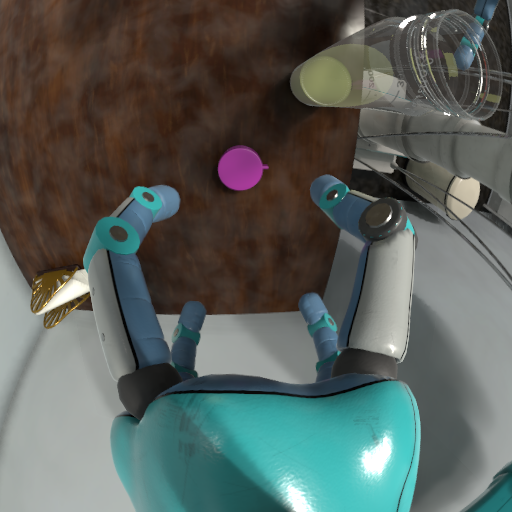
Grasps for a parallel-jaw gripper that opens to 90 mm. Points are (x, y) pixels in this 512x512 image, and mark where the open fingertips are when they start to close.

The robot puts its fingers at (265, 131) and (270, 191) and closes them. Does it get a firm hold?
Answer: No

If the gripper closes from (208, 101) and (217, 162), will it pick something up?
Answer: No

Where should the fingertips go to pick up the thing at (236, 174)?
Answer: [[239, 194], [241, 135]]

